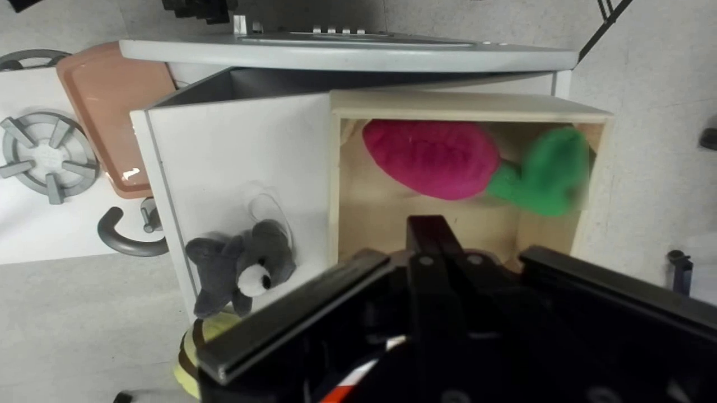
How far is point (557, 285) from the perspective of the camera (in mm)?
114

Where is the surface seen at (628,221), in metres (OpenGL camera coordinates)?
(0.776, -0.058, -1.179)

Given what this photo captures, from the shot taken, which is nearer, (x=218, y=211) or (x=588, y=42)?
(x=218, y=211)

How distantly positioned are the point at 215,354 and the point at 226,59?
14.2 centimetres

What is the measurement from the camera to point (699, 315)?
0.10 m

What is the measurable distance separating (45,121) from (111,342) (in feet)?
3.20

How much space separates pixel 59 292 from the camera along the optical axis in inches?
48.79

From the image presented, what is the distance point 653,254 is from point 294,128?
1359 millimetres

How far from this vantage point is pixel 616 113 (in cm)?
106.0

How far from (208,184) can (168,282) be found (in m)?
1.11

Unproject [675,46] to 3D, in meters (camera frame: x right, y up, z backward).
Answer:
(0.776, 0.380, -1.004)

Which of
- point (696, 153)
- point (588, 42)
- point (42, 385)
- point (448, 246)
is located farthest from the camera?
point (42, 385)

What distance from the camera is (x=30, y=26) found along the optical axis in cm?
96.4

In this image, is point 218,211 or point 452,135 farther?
point 218,211

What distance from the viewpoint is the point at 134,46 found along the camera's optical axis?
8.08 inches

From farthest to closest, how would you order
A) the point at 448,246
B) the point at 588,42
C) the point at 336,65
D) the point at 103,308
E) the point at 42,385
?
the point at 42,385, the point at 103,308, the point at 588,42, the point at 336,65, the point at 448,246

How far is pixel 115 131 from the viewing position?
612 mm

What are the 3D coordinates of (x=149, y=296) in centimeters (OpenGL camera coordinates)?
(-63.2, -29.0, -125.0)

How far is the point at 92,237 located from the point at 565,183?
71.9 cm

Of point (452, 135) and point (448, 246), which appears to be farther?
point (452, 135)

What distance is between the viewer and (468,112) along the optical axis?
0.605 feet

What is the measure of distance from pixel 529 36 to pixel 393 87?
2.956 ft

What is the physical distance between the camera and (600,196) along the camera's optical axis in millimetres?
1145
